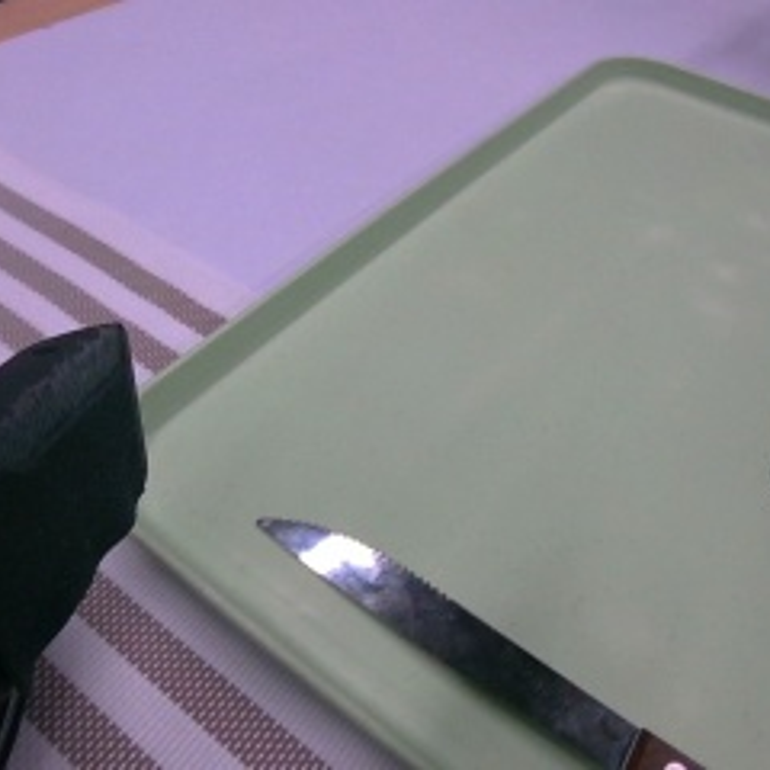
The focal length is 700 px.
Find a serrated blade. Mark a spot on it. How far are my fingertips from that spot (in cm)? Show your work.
Where the fingertips would meet: at (474, 425), depth: about 11.2 cm
Serrated blade: at (437, 627), depth: about 17.1 cm
Forward = object depth - fingertip depth = 17.1 - 11.2 = 5.9 cm
Right of the fingertips: about -0.3 cm
Down from the fingertips: about 5.4 cm
Distance = sqrt(forward^2 + right^2 + down^2) = sqrt(5.9^2 + (-0.3)^2 + 5.4^2) = 8.0 cm
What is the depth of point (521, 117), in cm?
33.3
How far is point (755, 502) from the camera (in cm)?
20.6
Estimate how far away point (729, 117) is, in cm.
37.6
